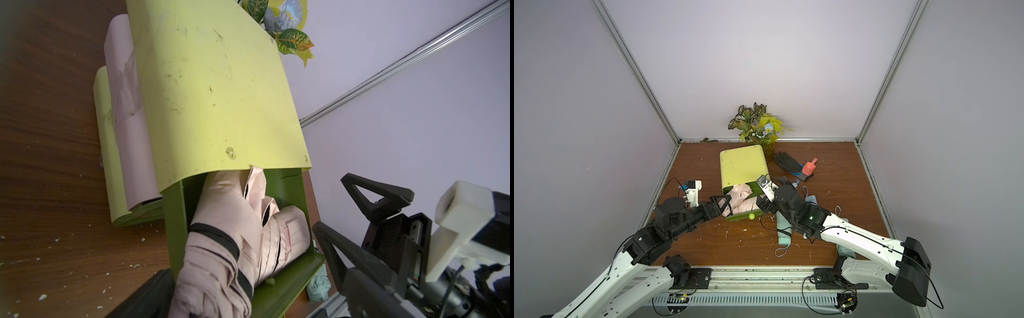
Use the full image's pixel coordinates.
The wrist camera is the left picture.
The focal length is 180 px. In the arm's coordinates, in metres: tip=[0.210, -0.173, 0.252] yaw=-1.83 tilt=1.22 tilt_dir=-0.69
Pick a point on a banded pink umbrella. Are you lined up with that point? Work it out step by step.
Banded pink umbrella: at (220, 248)
Spot straight below the gripper: (232, 276)
Error right in the image ≈ -0.010 m
Error up in the image ≈ 0.014 m
Image right, in the arm's axes = (cos(yaw), sin(yaw)) = (cos(-1.83), sin(-1.83)) = (-0.256, -0.967)
Image up, in the arm's axes = (-sin(yaw), cos(yaw)) = (0.967, -0.256)
Move = error right * image right + error up * image up = -0.010 * (-0.256, -0.967) + 0.014 * (0.967, -0.256) = (0.016, 0.006) m
Target = tip + move = (0.210, -0.173) + (0.016, 0.006) = (0.226, -0.167) m
Distance to move = sqrt(0.016^2 + 0.006^2) = 0.017 m
Lined up (within 0.02 m)? 0.017 < 0.02, so yes
